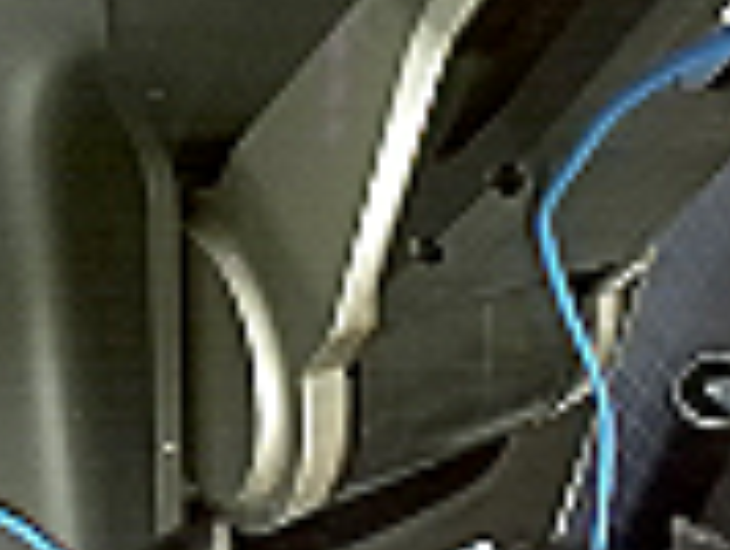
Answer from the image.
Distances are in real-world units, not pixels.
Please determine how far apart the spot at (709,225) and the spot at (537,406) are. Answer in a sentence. The 3D distance between the spot at (709,225) and the spot at (537,406) comes to 114 cm.
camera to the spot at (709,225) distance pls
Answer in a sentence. From the lens, the spot at (709,225) is about 132 cm away.
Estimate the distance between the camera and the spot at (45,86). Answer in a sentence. Looking through the camera, the spot at (45,86) is about 25 cm away.
